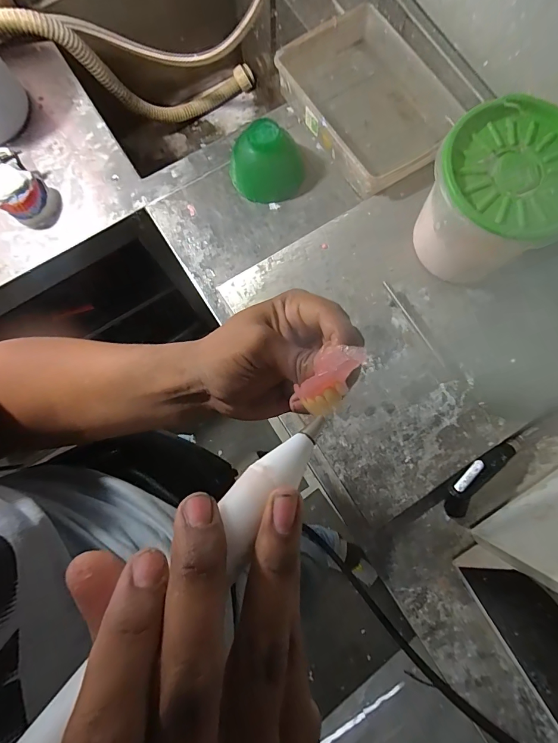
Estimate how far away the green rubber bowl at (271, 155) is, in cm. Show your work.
Edges: (267, 117), (267, 204)
Real size ≈ 13.5 cm
Apparent size = 204 - 117 = 87 px
Focal length ≈ 370 px
Distance = focal length × real size / apparent size = 370 × 13.5 / 87 = 57.4 cm
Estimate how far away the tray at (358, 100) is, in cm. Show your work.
Edges: (318, 25), (425, 166)
Real size ≈ 28.9 cm
Apparent size = √((425 - 318)² + (166 - 25)²) = 177 px
Distance = focal length × real size / apparent size = 370 × 28.9 / 177 = 60.4 cm
